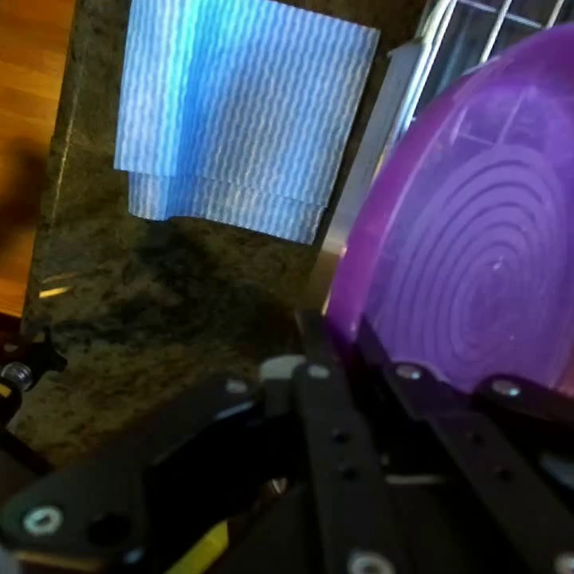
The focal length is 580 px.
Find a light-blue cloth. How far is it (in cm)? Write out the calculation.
Pixel: (243, 80)
Edges: (121, 96), (349, 130)
Size in pixels = √((349 − 121)² + (130 − 96)²) = 231 px
True size ≈ 16.5 cm
Depth = focal length × true size ÷ size in pixels = 580 × 16.5 ÷ 231 = 41.4 cm
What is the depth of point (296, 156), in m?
0.437
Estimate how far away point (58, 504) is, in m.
0.088
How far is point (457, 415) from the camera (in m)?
0.104
